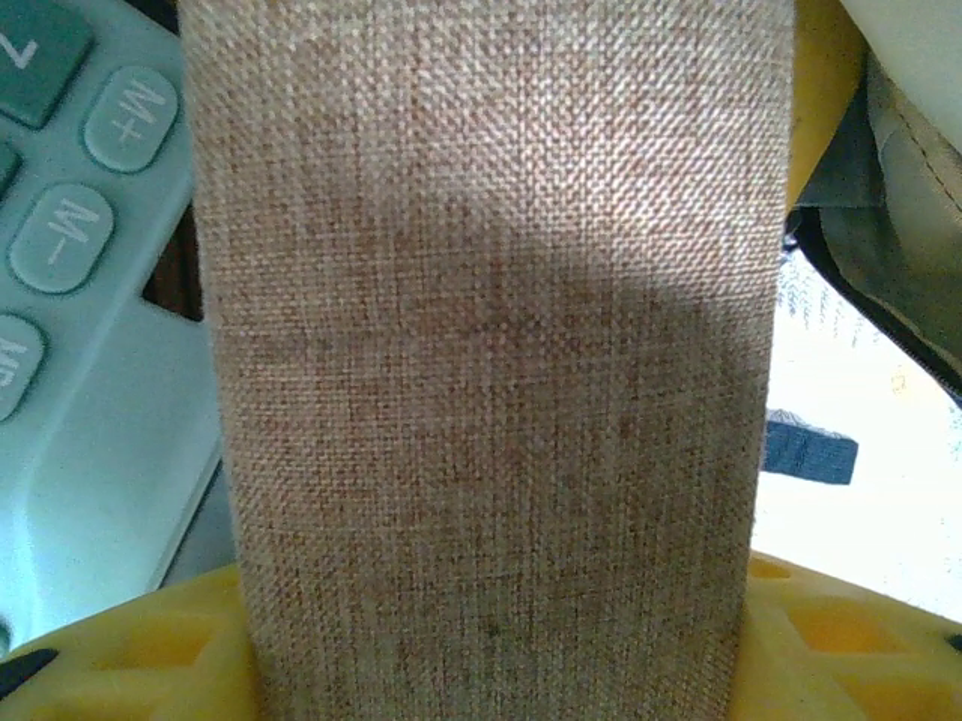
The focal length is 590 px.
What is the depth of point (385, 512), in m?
0.060
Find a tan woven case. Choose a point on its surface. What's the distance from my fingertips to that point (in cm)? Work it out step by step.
Where the fingertips would meet: at (497, 575), depth: about 9.4 cm
Tan woven case: at (481, 376), depth: about 5.9 cm
Ahead = object depth - fingertip depth = 5.9 - 9.4 = -3.5 cm
Right of the fingertips: about -0.2 cm
Down from the fingertips: about -3.3 cm
Distance = sqrt(ahead^2 + right^2 + down^2) = sqrt((-3.5)^2 + (-0.2)^2 + (-3.3)^2) = 4.8 cm
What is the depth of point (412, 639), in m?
0.062
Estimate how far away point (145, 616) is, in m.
0.071
